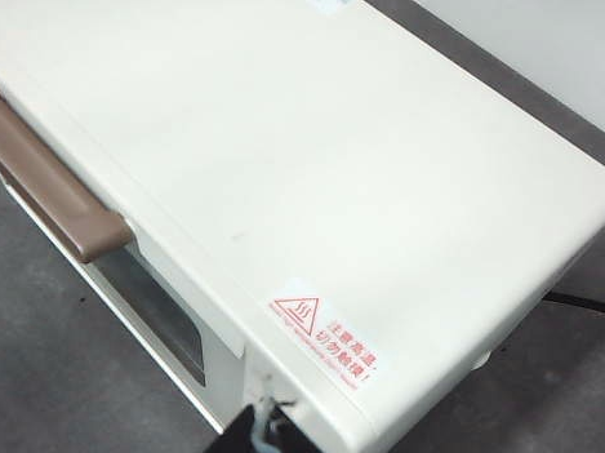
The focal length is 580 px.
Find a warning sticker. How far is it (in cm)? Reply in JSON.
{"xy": [315, 322], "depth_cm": 23.3}
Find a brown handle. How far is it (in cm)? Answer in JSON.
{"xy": [89, 230], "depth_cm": 26.3}
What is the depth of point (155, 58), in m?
0.30
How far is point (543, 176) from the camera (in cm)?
27.9
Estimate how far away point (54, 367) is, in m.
0.43
